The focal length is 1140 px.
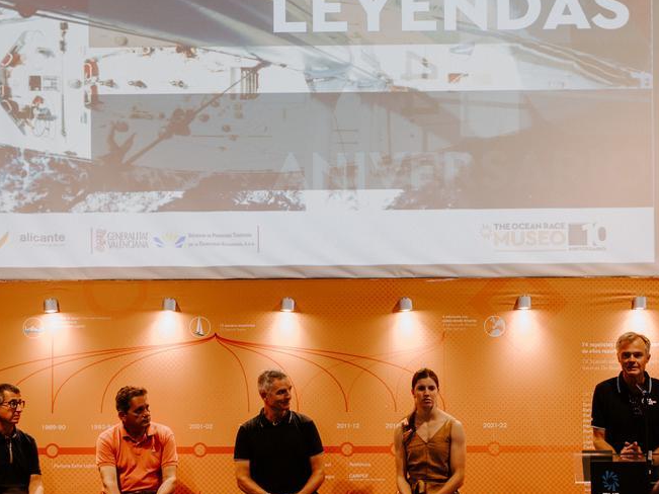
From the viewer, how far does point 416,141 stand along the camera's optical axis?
7318 millimetres

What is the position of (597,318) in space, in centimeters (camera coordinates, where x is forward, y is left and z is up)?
(742, -175, -47)

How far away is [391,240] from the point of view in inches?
286

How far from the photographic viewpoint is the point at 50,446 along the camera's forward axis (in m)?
7.43

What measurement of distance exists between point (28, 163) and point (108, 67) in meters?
0.81

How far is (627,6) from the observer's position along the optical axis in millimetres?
7412

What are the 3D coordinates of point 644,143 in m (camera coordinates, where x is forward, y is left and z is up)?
(7.33, -2.02, 0.67)

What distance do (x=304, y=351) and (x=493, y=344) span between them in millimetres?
1246

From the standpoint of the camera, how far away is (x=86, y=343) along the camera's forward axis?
7.52 m

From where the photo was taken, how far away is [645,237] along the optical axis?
7241mm

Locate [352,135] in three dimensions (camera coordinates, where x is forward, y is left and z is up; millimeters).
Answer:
(7326, -150, 718)

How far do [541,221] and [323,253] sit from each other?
1.41 meters

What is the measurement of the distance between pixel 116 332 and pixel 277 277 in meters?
1.15

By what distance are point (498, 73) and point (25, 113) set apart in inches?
121

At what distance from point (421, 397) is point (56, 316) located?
2.52m

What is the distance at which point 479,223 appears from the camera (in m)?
7.25

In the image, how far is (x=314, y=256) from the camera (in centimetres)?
727

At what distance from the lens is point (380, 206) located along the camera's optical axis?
7.27m
